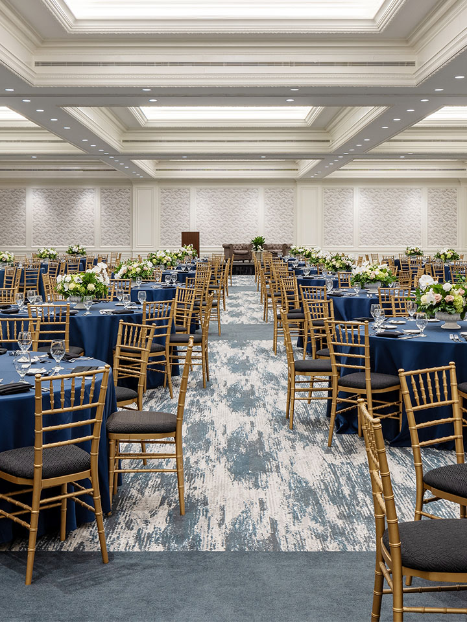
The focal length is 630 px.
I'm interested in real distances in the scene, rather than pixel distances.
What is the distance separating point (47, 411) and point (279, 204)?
19312 mm

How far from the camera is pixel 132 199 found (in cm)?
2122

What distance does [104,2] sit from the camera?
7.74 metres

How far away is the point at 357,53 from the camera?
838cm

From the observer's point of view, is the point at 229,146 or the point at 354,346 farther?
the point at 229,146

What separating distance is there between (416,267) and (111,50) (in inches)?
347

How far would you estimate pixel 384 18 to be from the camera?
7.54 meters

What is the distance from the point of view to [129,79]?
852 centimetres

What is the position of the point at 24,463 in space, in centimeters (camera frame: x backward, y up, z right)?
(-291, -70, -96)

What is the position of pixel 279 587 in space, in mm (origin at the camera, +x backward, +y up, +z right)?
(-2758, -1211, 200)

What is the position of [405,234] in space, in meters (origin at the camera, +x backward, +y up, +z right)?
(-21.58, 2.63, 5.88)

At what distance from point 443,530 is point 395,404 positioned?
107 inches

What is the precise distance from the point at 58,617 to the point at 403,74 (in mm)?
8040

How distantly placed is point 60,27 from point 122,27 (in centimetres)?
76

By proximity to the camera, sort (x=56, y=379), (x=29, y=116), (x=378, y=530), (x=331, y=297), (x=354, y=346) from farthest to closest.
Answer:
(x=29, y=116)
(x=331, y=297)
(x=354, y=346)
(x=56, y=379)
(x=378, y=530)

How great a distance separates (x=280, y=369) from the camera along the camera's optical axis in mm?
7375

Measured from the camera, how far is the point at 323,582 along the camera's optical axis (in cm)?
280

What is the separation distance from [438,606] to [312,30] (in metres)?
7.08

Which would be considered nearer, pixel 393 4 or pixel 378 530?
pixel 378 530

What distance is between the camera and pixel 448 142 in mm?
15414

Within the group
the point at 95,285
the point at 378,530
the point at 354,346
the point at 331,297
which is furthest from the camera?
the point at 331,297

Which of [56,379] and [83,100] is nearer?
[56,379]

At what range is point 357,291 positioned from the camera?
8.55m
